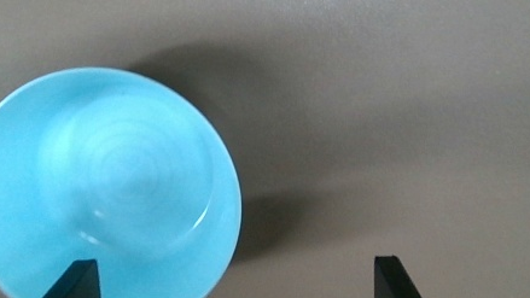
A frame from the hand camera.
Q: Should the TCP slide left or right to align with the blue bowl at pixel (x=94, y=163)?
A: left
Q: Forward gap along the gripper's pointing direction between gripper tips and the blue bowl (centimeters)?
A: approx. 7.8 centimetres
